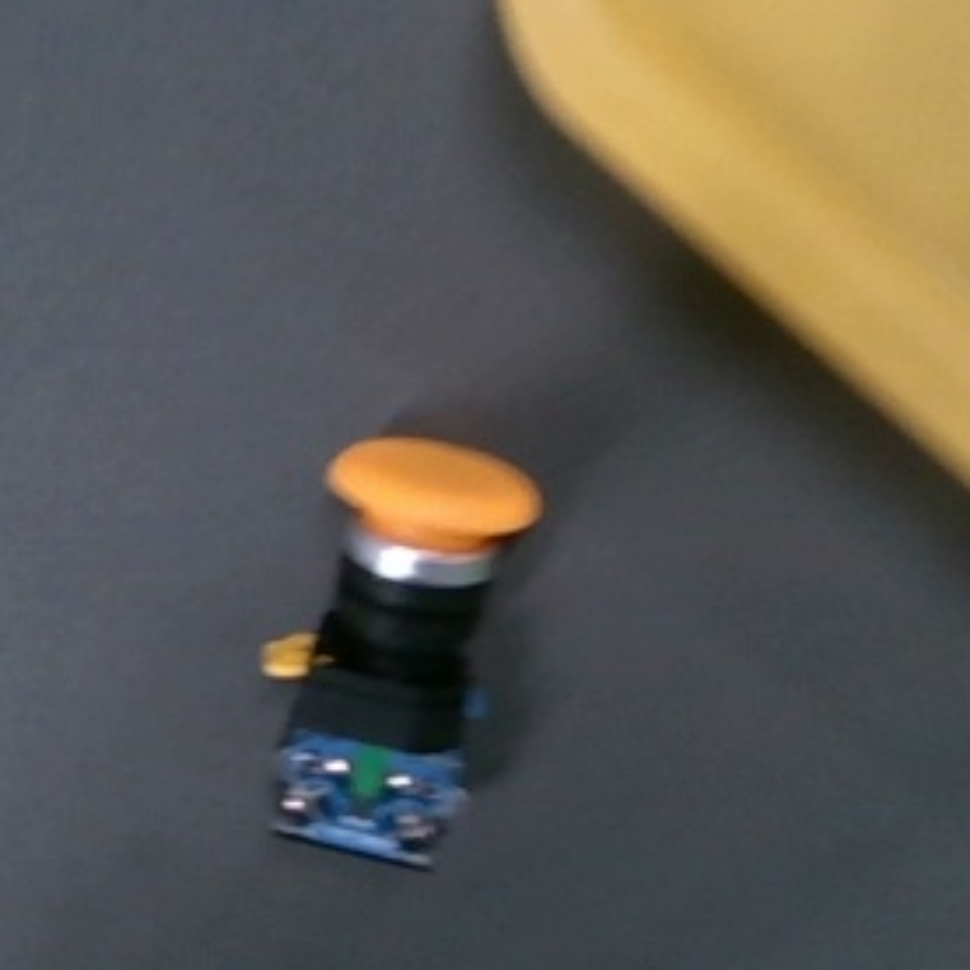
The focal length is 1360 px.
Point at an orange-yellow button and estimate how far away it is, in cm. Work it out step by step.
Pixel: (425, 495)
Endpoints: (329, 474), (538, 516)
Span in the image = sqrt((538 - 329)^2 + (516 - 474)^2) = 213 px
Physical span ≈ 3.9 cm
Depth = focal length * physical span / span in the image = 1360 * 3.9 / 213 = 24.9 cm
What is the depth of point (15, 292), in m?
0.272
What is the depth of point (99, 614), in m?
0.289
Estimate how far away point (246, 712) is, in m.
0.291
